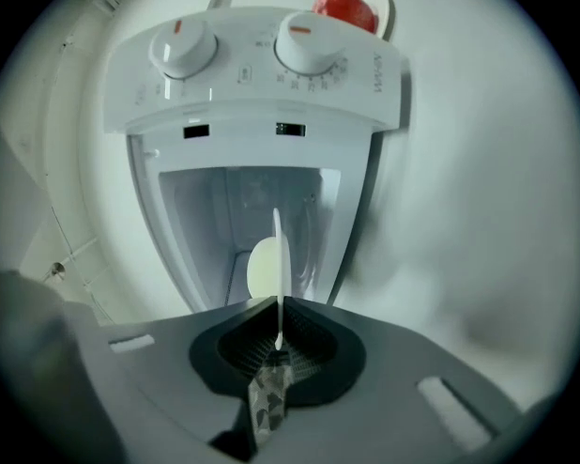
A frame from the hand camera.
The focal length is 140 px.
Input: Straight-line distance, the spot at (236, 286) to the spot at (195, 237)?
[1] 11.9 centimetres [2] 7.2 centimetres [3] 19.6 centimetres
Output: [3]
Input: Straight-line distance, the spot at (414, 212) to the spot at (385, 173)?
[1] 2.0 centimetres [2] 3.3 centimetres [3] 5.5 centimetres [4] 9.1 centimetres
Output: [3]
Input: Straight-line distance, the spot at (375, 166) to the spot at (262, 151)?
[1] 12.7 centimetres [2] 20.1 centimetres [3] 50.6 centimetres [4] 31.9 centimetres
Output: [1]
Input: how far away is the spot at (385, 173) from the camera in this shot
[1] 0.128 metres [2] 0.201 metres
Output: [1]
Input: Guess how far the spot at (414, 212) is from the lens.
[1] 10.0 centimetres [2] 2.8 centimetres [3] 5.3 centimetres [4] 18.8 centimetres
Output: [1]
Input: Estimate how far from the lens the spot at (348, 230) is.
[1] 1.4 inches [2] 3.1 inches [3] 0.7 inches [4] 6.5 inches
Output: [4]
